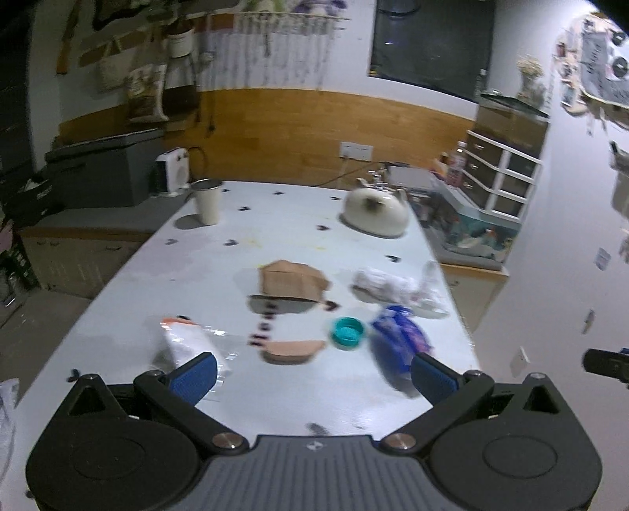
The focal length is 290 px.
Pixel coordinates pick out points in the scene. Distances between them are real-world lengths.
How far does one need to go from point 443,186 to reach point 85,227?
1.73 meters

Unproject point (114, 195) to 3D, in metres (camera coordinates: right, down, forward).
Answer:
(-1.054, -0.482, 1.241)

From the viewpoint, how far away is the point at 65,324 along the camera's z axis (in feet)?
4.15

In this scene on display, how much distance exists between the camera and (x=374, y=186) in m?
0.70

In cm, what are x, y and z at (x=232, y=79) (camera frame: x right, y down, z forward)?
(-42.4, -109.0, 121.5)

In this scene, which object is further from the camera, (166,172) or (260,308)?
(166,172)

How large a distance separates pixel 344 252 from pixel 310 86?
1.11m

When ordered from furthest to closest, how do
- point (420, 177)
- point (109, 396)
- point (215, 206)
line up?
point (420, 177), point (215, 206), point (109, 396)

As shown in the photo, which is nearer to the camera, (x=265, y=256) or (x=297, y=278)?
(x=297, y=278)

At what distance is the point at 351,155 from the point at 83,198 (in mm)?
1542

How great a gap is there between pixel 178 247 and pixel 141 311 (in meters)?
0.22

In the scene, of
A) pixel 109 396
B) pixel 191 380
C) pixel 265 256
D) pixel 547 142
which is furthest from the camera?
pixel 547 142

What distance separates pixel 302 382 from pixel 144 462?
0.34m

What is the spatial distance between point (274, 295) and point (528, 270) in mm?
1051

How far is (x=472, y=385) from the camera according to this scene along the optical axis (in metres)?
0.08

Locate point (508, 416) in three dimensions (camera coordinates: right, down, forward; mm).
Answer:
(52, 34, 60)

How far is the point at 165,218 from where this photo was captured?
1.18 m

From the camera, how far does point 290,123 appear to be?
1.35 metres

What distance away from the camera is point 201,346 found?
376 mm

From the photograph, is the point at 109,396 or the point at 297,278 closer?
the point at 109,396

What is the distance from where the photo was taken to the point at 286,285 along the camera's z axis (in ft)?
1.55

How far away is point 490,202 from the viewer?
3.149ft

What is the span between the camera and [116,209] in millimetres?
1257
